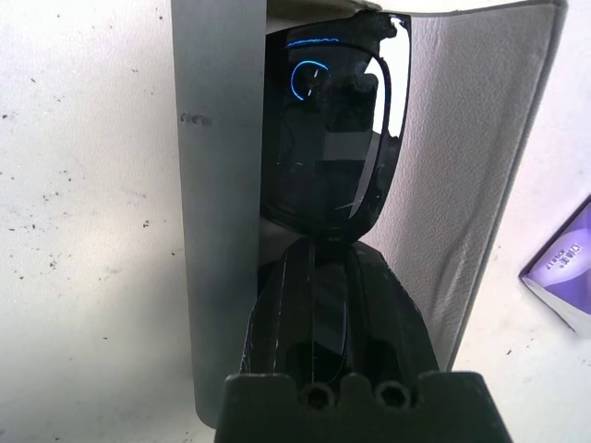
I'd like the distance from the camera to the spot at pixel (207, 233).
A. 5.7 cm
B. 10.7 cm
B. 10.7 cm
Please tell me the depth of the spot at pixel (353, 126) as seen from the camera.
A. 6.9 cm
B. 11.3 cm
B. 11.3 cm
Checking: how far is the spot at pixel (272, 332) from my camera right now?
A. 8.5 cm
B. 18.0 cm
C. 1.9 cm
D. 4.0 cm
A. 8.5 cm
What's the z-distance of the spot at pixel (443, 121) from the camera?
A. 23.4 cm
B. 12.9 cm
B. 12.9 cm
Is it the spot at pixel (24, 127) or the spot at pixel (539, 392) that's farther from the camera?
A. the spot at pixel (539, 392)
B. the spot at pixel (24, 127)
A. the spot at pixel (539, 392)
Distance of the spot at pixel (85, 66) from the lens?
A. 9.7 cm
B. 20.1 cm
A. 9.7 cm
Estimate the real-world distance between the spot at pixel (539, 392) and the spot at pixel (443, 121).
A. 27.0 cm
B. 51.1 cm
A. 27.0 cm
